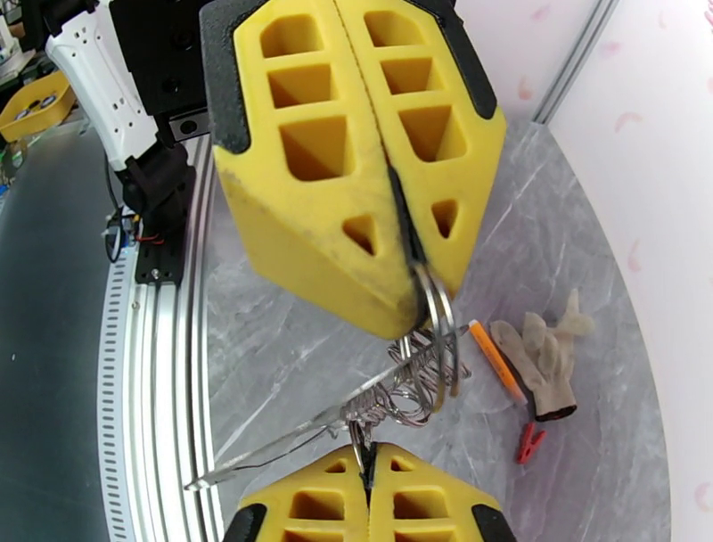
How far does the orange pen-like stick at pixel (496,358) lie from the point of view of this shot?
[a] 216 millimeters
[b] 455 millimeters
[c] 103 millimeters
[b]
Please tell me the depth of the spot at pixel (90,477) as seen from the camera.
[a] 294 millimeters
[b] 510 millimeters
[a]
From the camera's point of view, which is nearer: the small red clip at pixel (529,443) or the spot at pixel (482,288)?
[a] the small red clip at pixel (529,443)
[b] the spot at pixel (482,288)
[a]
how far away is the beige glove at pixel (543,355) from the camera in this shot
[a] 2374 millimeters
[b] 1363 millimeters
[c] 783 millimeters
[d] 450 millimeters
[d]
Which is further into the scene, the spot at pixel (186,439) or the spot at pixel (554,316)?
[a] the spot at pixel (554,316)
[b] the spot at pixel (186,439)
[a]
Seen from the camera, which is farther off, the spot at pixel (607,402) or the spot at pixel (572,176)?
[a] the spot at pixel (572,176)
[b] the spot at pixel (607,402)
[a]
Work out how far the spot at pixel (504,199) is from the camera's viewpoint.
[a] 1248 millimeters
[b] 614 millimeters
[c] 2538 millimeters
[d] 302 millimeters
[b]
